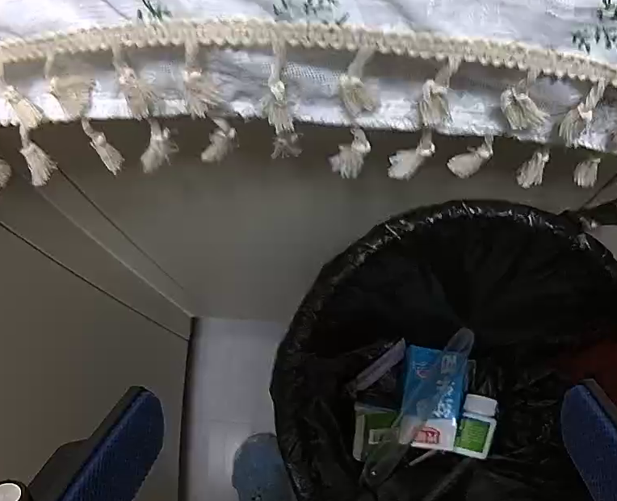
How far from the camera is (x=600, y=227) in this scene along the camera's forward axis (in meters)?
0.35

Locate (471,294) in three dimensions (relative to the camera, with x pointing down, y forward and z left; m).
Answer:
(0.040, 0.431, -0.146)

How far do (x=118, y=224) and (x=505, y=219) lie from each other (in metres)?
0.34

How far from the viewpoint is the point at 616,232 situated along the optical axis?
356mm

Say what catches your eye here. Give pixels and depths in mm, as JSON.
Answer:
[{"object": "small white bottle", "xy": [477, 427], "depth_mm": 489}, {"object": "green pack", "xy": [375, 431], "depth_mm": 440}, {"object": "blue tube", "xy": [434, 385], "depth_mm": 495}]

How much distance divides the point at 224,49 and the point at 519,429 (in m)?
0.46

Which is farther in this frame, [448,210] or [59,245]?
[59,245]

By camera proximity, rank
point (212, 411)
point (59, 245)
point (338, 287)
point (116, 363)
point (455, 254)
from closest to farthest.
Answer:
point (338, 287), point (455, 254), point (59, 245), point (116, 363), point (212, 411)

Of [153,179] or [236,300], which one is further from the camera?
[236,300]

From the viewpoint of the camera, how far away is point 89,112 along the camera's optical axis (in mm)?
197

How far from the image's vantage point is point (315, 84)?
182mm

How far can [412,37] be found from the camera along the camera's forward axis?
6.08 inches

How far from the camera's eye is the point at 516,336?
43.9cm

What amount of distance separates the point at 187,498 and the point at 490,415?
62.3cm

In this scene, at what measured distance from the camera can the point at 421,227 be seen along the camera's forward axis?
0.33m

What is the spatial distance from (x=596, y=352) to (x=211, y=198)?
0.33 metres

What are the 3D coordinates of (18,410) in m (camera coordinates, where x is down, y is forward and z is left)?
(0.131, 0.351, 0.247)

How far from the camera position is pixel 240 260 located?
523 millimetres
